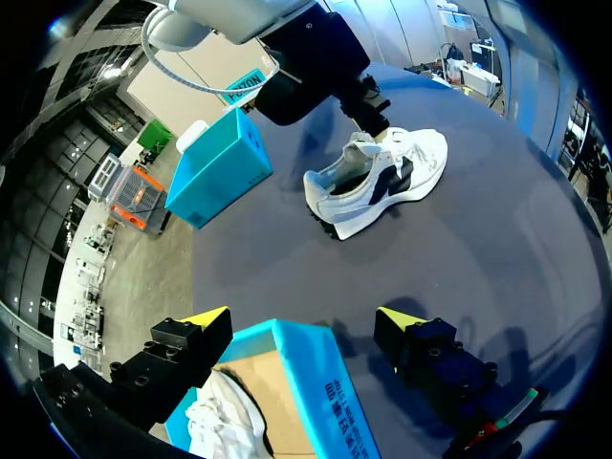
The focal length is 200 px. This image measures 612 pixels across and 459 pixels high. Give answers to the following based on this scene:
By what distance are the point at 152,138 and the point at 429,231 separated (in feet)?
24.456

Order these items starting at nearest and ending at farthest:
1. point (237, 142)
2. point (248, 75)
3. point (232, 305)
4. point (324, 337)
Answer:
point (324, 337), point (232, 305), point (237, 142), point (248, 75)

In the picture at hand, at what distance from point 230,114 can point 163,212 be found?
2868mm

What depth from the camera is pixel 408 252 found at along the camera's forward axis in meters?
0.280

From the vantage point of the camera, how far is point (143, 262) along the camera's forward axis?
2.669 metres

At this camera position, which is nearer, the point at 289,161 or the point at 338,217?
the point at 338,217

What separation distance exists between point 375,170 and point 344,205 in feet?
0.222

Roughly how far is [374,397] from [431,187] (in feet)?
1.125

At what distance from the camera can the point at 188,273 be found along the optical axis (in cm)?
183.3

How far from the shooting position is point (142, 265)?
265.8cm

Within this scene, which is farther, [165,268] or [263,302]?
[165,268]

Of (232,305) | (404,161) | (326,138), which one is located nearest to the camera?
(404,161)

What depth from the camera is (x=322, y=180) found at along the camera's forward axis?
316 mm

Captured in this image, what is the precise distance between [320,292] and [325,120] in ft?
1.619

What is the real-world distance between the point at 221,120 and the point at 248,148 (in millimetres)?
374

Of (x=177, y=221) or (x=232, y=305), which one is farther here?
(x=177, y=221)

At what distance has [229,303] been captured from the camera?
0.393 m

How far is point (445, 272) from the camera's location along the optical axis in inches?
9.42

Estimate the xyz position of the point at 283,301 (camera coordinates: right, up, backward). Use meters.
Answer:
(-0.037, -0.119, -0.341)

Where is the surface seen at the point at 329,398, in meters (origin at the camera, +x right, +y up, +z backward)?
(0.026, -0.172, -0.159)

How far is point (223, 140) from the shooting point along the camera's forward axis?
2.379 feet

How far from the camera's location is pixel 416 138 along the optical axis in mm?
279

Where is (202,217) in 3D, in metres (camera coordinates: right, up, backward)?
(-0.308, 0.050, -0.554)
